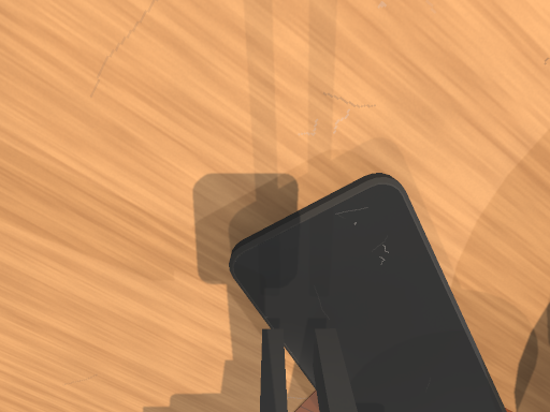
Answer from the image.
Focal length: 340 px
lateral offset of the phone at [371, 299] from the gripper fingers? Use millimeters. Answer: Right by 28 millimeters.
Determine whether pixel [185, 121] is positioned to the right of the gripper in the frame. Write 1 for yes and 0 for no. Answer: 0
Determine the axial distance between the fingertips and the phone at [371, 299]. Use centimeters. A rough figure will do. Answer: Approx. 1 centimeter.
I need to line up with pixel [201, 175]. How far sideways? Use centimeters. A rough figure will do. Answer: Left by 3 centimeters.
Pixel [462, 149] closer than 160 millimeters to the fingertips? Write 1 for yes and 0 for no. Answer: 1
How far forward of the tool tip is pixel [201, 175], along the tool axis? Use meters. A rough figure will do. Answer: Approx. 0.02 meters.
